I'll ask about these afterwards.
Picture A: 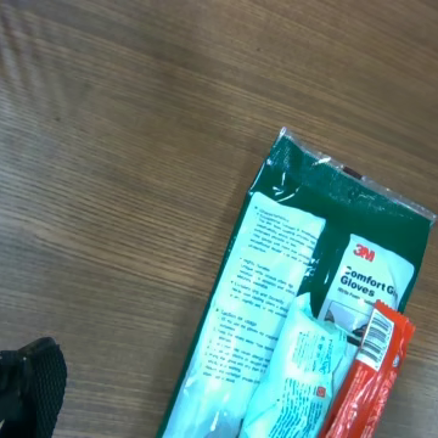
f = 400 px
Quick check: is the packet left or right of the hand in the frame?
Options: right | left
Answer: right
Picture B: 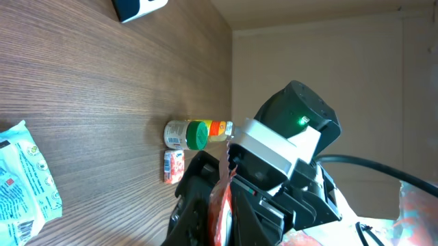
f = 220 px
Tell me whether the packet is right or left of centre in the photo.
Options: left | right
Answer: left
